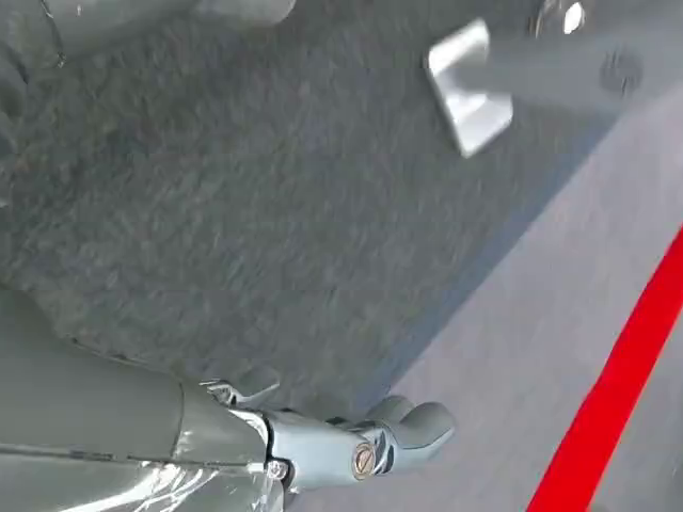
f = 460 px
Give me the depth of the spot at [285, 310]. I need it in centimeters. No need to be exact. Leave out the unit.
118
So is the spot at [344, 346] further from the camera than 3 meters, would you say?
No
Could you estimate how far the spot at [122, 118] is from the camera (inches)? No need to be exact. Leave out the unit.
38
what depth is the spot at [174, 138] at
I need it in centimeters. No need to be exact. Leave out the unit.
102
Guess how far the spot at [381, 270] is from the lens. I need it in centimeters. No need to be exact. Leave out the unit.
133
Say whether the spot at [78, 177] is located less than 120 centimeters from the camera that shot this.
Yes
